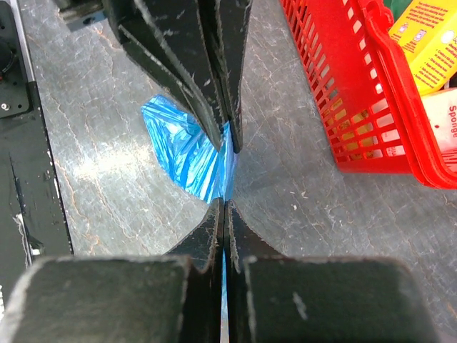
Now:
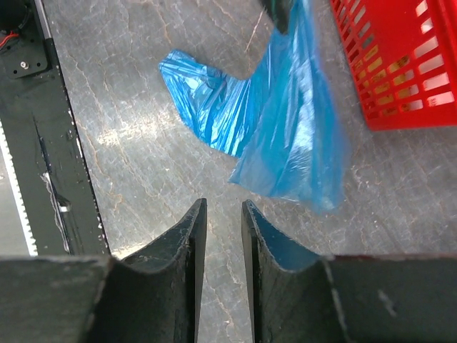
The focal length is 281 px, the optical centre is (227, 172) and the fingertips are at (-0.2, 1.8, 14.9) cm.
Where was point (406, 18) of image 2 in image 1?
[363, 79]
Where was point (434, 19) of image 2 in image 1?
[383, 85]
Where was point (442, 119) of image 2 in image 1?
[399, 168]
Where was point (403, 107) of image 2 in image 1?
[369, 154]
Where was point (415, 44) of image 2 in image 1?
[372, 102]
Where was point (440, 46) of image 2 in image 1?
[389, 107]
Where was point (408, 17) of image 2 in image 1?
[364, 78]
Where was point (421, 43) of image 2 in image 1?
[376, 102]
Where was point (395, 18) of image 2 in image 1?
[354, 78]
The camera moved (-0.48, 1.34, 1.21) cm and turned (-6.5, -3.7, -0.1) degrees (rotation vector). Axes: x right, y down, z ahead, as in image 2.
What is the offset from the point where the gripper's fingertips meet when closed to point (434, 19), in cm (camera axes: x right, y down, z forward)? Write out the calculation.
Match in image 1: (383, 85)
Lens distortion: small
Without the rotation = (383, 85) rotated by (6.5, 3.7, 0.1) degrees = (416, 45)
Parallax in y = 45 - 19 = 26 px
Pixels from centre = 45 - 172 = -127 px
Depth = (focal length * move down - pixels from centre * move ahead) / parallax = (281 * 1.34 - (-127) * 1.21) / 26 = (376.54 - (-153.67)) / 26 = 530.21 / 26 = 20.4 cm
Right of the camera ~ 15.2 cm
Down from the camera ~ -11.2 cm
Offset = (right, down, depth) - fingertips = (15.2, -11.2, 20.4) - (-0.2, 1.8, 14.9) = (15.4, -13.0, 5.5) cm
Between the fingers? no
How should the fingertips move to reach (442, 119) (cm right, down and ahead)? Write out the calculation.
Match in image 1: (399, 168)
Lens distortion: small, but there's too little parallax to triangulate reliably
Depth by eye ~ 24.2 cm
Right of the camera ~ 18.8 cm
Down from the camera ~ -4.6 cm
Offset = (right, down, depth) - fingertips = (18.8, -4.6, 24.2) - (-0.2, 1.8, 14.9) = (19.0, -6.4, 9.3) cm
Between the fingers? no
